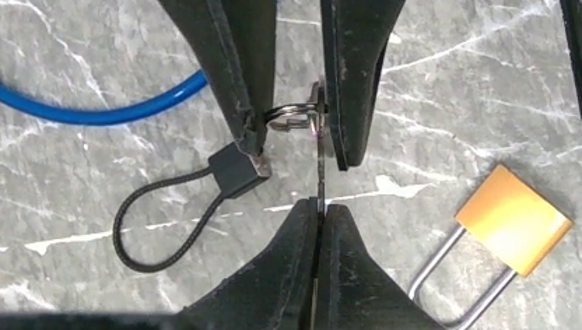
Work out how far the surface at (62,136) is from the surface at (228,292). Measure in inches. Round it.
I get 17 in.
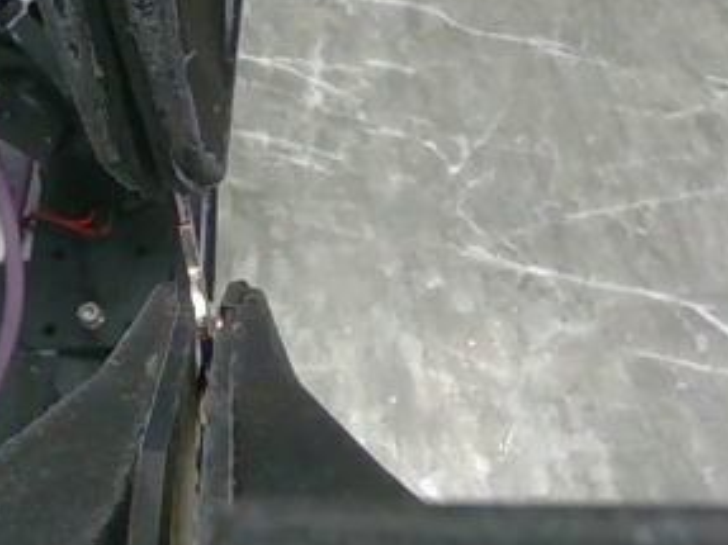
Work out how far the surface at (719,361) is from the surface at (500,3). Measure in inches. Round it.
I get 9 in.
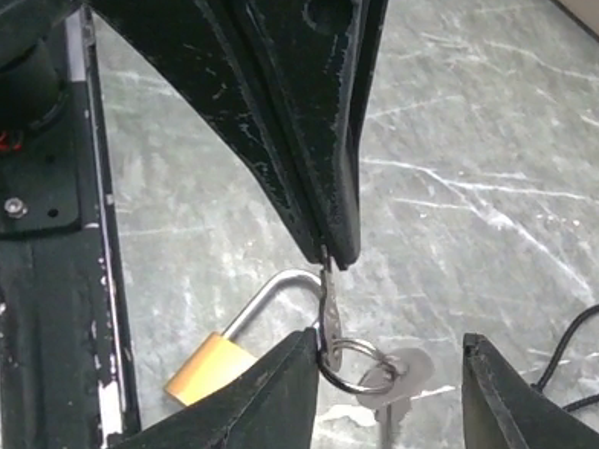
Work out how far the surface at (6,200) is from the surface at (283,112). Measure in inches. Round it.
I get 14 in.
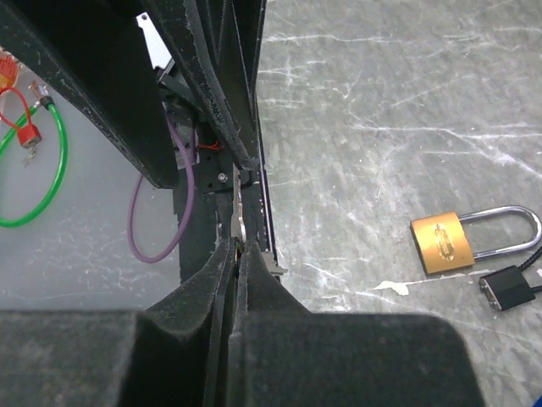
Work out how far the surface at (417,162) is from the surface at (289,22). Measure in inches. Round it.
I get 12 in.
